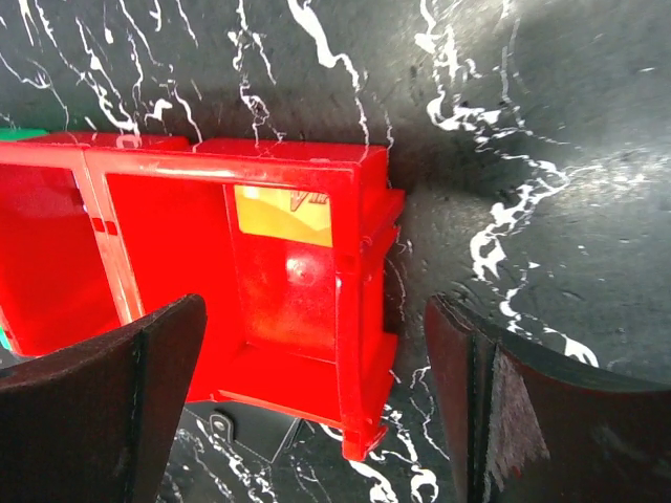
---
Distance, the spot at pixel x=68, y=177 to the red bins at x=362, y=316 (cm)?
Roughly 23.9 centimetres.

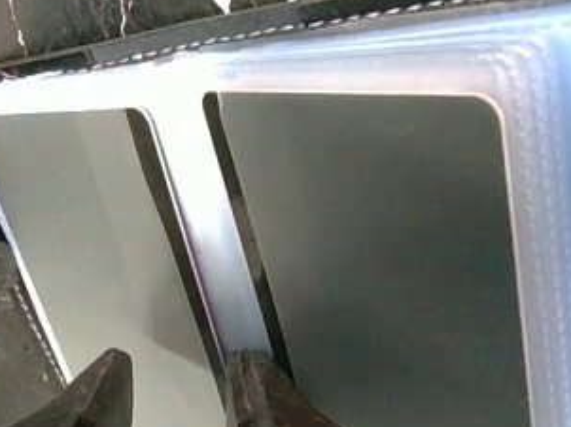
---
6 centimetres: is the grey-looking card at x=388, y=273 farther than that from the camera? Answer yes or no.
Yes.

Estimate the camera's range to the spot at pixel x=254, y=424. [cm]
Roughly 10.4 centimetres.

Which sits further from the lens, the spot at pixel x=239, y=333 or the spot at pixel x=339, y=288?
The spot at pixel x=239, y=333.

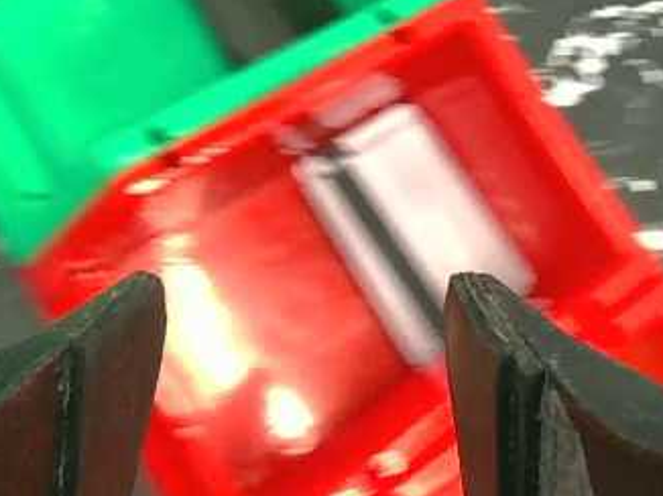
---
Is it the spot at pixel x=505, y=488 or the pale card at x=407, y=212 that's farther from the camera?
The pale card at x=407, y=212.

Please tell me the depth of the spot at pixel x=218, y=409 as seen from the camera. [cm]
Roughly 30.7 centimetres.

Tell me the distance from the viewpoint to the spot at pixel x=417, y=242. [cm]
Roughly 32.5 centimetres.

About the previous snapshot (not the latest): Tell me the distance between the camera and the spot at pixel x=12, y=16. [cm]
Roughly 14.8 centimetres.

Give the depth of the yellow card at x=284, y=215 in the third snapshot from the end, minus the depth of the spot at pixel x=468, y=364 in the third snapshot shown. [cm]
10.5 centimetres.

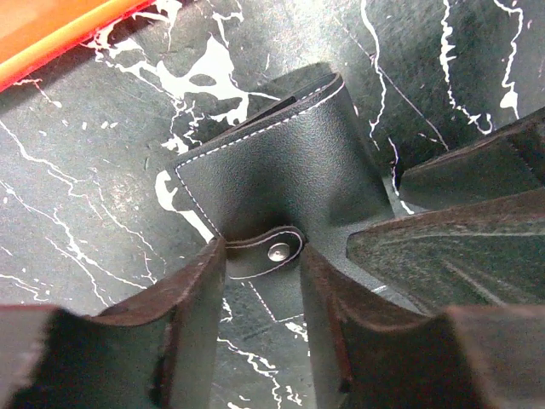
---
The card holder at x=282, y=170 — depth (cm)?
Roughly 12.7 centimetres.

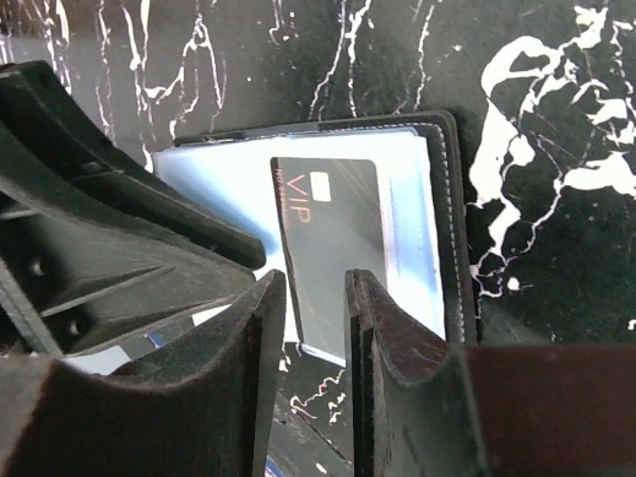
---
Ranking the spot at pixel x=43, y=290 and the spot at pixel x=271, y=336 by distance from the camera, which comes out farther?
The spot at pixel x=43, y=290.

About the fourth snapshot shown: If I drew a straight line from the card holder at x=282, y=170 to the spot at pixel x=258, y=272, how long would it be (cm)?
Roughly 5.0 centimetres.

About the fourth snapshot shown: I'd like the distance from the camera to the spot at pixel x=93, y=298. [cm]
Roughly 17.6 centimetres.

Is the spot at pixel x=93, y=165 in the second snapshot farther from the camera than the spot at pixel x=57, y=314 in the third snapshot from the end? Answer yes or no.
No.

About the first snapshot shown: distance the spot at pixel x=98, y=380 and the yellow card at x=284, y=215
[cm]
Roughly 16.4 centimetres.

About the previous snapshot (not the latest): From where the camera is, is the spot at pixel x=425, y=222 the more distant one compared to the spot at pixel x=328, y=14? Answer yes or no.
No.

